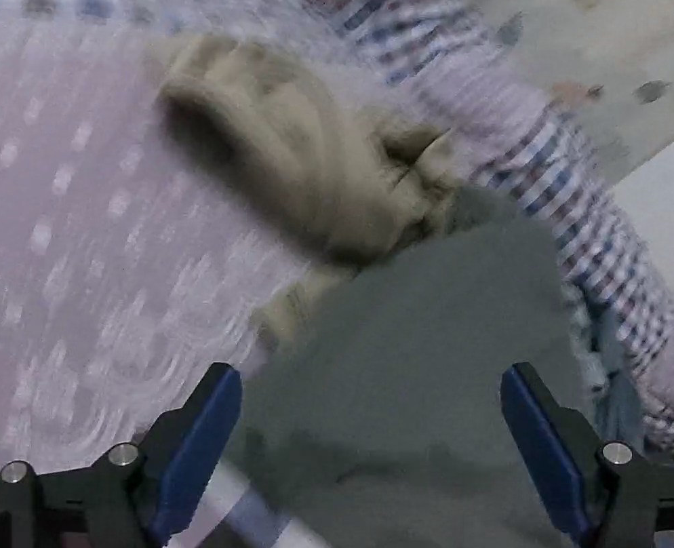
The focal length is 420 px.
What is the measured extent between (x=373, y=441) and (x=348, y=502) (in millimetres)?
36

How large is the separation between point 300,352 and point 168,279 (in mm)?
74

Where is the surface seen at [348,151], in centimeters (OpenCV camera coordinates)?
(0.6, -7.1, 23.6)

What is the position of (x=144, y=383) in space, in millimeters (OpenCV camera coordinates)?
(-76, 43, 148)

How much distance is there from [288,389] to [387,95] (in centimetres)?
60.0

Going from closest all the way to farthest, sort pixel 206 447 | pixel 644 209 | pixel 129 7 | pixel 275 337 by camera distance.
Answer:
pixel 206 447, pixel 275 337, pixel 129 7, pixel 644 209

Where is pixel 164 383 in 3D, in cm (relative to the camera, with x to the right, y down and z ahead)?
(-7.0, 4.4, 15.4)

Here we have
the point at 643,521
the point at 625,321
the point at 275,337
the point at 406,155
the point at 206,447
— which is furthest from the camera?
the point at 625,321

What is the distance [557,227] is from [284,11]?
2.153 feet

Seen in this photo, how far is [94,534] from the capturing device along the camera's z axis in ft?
0.168

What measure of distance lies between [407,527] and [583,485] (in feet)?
0.542

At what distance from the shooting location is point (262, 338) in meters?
0.200

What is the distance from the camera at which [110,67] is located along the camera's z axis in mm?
202

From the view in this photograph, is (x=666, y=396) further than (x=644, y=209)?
No

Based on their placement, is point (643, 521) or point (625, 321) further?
point (625, 321)

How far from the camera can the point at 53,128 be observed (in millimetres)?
157

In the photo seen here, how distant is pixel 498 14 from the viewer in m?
1.036

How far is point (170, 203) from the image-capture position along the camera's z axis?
0.194 meters

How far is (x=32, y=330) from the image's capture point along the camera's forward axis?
12.2 centimetres

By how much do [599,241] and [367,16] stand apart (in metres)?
0.668

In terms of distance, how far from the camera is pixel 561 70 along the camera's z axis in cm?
103.1

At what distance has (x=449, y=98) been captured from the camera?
2.376 ft
